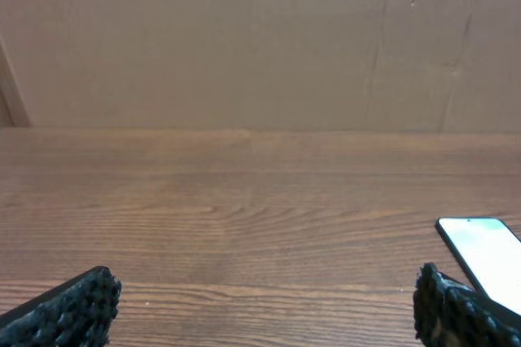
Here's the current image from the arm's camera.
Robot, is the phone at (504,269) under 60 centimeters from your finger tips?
Yep.

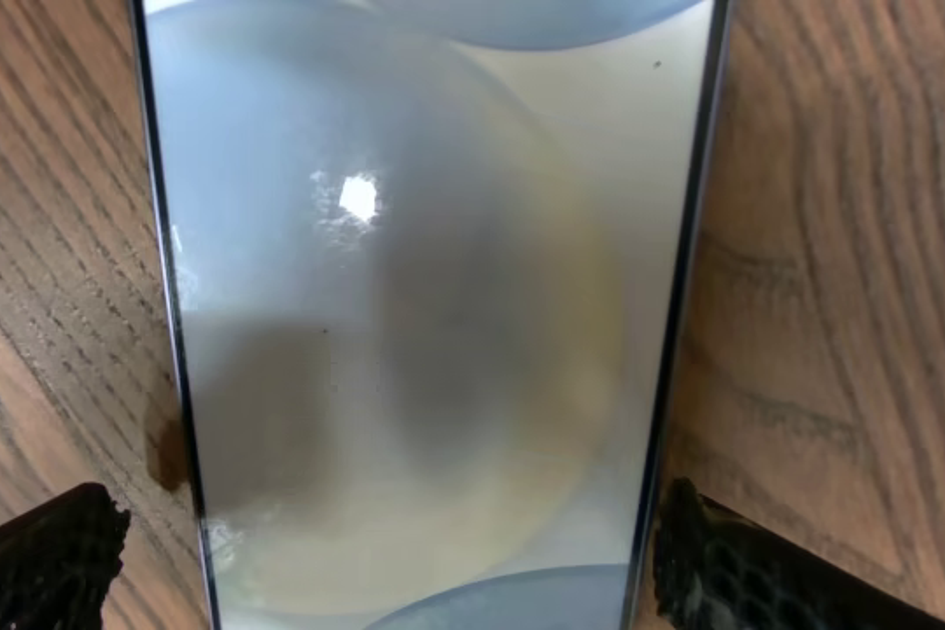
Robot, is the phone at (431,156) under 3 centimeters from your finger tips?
Nope.

